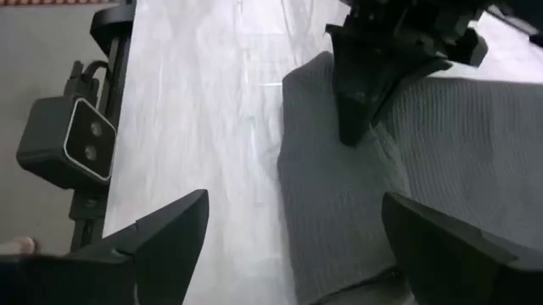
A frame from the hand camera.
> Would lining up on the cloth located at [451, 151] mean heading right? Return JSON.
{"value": true}
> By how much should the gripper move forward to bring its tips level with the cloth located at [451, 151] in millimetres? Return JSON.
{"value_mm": 99}
